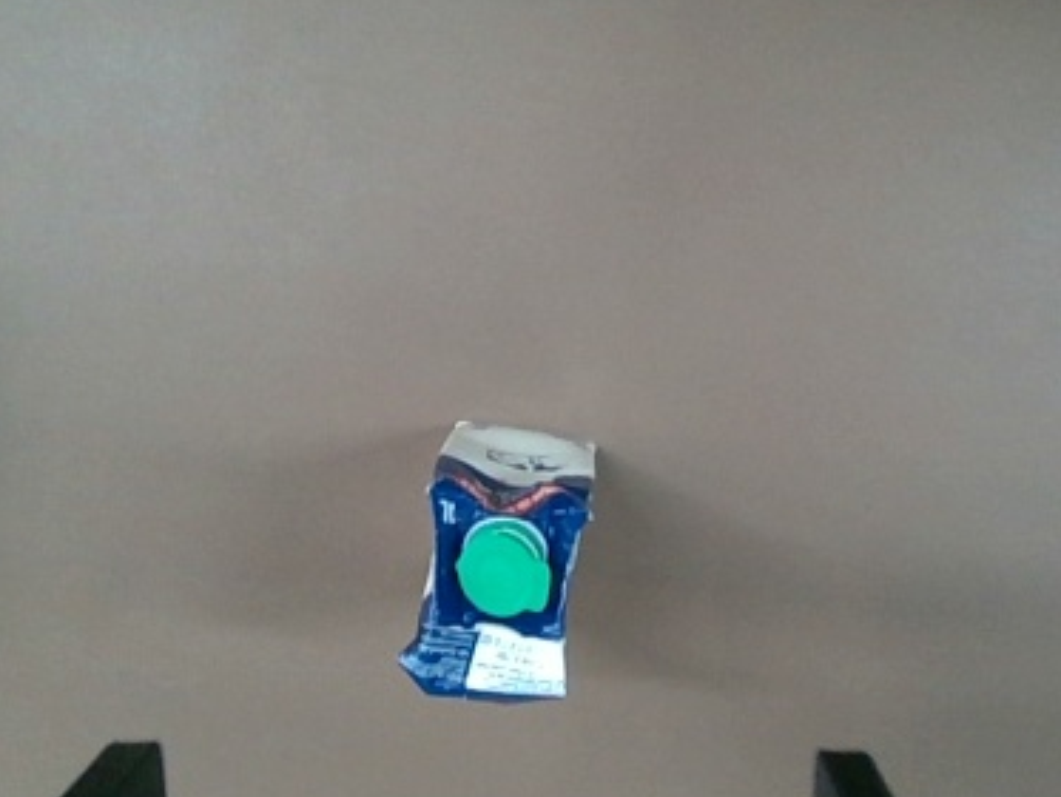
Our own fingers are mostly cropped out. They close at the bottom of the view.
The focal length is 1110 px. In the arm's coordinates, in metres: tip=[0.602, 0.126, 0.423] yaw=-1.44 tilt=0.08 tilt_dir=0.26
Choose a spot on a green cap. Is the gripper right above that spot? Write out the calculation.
Green cap: pixel (504, 573)
Spot straight below the gripper: (545, 508)
Offset right in the picture ≈ -0.014 m
Offset up in the picture ≈ -0.021 m
Picture right, in the arm's axes = (cos(yaw), sin(yaw)) = (cos(-1.44), sin(-1.44)) = (0.130, -0.991)
Picture up, in the arm's axes = (-sin(yaw), cos(yaw)) = (0.991, 0.130)
Move = offset right × picture right + offset up × picture up = -0.014 × (0.130, -0.991) + (-0.021) × (0.991, 0.130) = (-0.023, 0.011) m
Target = tip + move = (0.602, 0.126) + (-0.023, 0.011) = (0.579, 0.137) m
Distance to move = √((-0.023)² + 0.011²) = 0.025 m
Lined up (within 0.02 m)? 0.025 ≥ 0.02, so no
